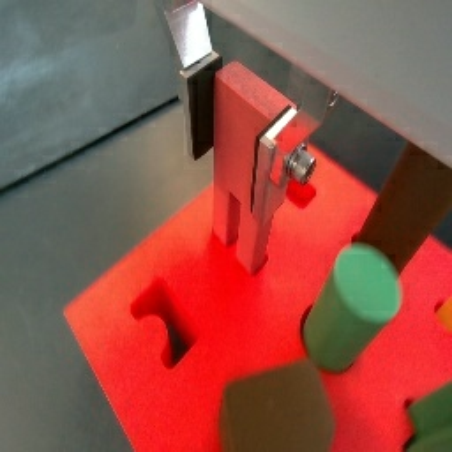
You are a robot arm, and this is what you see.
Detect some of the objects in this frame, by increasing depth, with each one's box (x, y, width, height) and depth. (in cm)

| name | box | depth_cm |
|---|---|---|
| brown wooden block | [221, 360, 113, 92] | 10.4 |
| green cylinder | [302, 244, 99, 129] | 13.0 |
| green block | [408, 381, 44, 57] | 13.7 |
| brown wooden block | [357, 143, 95, 129] | 15.4 |
| red foam board | [65, 150, 387, 302] | 17.3 |
| orange block | [436, 297, 16, 35] | 18.1 |

